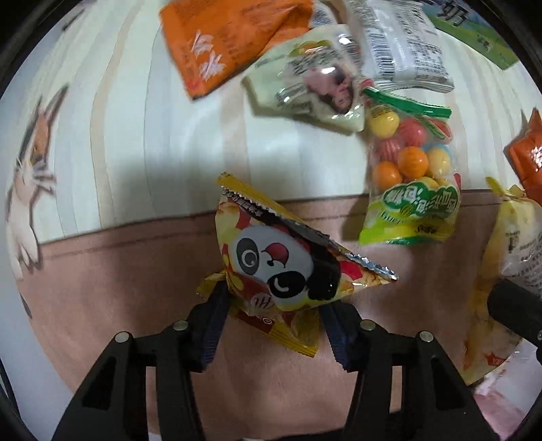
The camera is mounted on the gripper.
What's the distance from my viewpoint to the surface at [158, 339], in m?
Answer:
0.064m
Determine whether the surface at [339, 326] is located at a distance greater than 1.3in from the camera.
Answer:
Yes
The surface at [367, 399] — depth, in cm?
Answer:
3.9cm
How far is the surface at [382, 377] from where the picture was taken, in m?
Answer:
0.045m
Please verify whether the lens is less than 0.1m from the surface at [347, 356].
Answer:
Yes
